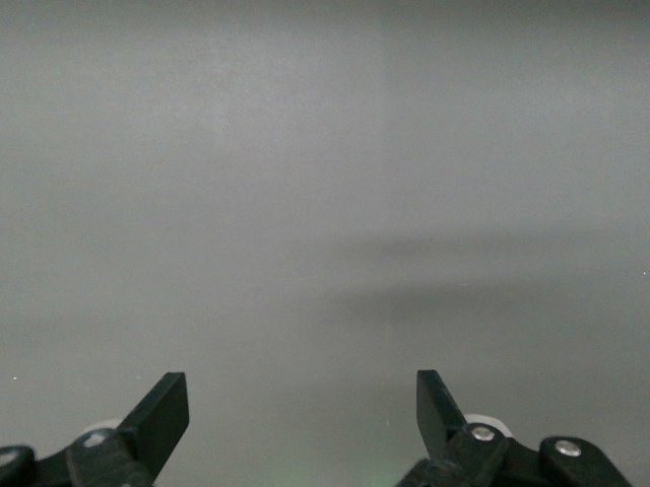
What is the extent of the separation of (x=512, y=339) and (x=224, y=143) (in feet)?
1.627

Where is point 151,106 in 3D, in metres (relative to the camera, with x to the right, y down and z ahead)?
(-0.227, -0.183, 0.504)

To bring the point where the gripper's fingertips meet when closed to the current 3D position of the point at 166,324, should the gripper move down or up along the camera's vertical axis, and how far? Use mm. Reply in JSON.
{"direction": "down", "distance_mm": 50}

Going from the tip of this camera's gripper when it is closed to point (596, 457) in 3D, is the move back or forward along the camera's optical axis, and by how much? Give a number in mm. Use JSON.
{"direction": "back", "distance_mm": 69}

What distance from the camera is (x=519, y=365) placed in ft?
1.937

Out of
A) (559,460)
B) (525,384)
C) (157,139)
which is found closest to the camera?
(559,460)

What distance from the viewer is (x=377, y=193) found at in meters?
0.530

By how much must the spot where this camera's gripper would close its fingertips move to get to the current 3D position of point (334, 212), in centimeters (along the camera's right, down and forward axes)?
(1.9, -11.0, 37.2)

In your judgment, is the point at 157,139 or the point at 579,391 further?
the point at 579,391

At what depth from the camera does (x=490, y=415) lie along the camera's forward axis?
2.004 ft

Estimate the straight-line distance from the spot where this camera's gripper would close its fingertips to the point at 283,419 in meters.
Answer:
0.496

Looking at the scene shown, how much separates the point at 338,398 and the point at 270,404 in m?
0.105

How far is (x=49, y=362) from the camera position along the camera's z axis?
58.9 centimetres

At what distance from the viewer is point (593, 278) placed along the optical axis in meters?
0.559

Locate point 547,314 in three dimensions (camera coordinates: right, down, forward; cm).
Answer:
(32.1, 9.7, 57.1)

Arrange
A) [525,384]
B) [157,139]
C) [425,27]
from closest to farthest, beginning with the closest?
[425,27]
[157,139]
[525,384]

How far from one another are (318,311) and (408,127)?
0.928 feet

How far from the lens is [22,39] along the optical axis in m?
0.486

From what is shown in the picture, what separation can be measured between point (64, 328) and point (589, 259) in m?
0.766

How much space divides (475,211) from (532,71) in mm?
188

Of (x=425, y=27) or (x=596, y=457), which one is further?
(x=425, y=27)

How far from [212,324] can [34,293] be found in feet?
0.855

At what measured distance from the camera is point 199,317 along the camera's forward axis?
1.877 ft

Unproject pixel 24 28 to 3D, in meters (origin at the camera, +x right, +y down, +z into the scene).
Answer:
(-0.374, -0.270, 0.483)

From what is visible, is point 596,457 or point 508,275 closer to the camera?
point 596,457

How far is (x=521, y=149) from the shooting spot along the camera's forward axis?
0.517 metres

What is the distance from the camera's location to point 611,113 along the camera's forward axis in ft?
1.660
